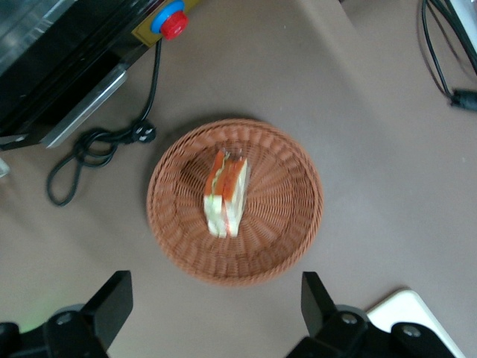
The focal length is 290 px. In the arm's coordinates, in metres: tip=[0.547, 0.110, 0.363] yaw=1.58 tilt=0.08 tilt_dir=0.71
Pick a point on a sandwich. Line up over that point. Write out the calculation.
Sandwich: pixel (226, 194)
Spot straight below the gripper: (221, 177)
Error right in the image ≈ 0.006 m
Error up in the image ≈ -0.016 m
Image right, in the arm's axes = (cos(yaw), sin(yaw)) = (cos(1.58), sin(1.58)) = (-0.009, 1.000)
Image up, in the arm's axes = (-sin(yaw), cos(yaw)) = (-1.000, -0.009)
Move = error right × image right + error up × image up = 0.006 × (-0.009, 1.000) + (-0.016) × (-1.000, -0.009) = (0.016, 0.006) m
Target = tip + move = (0.547, 0.110) + (0.016, 0.006) = (0.563, 0.116) m
Distance to move = √(0.016² + 0.006²) = 0.017 m
Lined up to begin with (within 0.02 m)? 0.017 < 0.02, so yes
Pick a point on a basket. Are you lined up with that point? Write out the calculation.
Basket: pixel (276, 246)
Spot straight below the gripper: (221, 177)
Error right in the image ≈ 0.097 m
Error up in the image ≈ -0.148 m
Image right, in the arm's axes = (cos(yaw), sin(yaw)) = (cos(1.58), sin(1.58)) = (-0.009, 1.000)
Image up, in the arm's axes = (-sin(yaw), cos(yaw)) = (-1.000, -0.009)
Move = error right × image right + error up × image up = 0.097 × (-0.009, 1.000) + (-0.148) × (-1.000, -0.009) = (0.147, 0.098) m
Target = tip + move = (0.547, 0.110) + (0.147, 0.098) = (0.694, 0.208) m
Distance to move = √(0.147² + 0.098²) = 0.177 m
Lined up (within 0.02 m)? 0.177 ≥ 0.02, so no
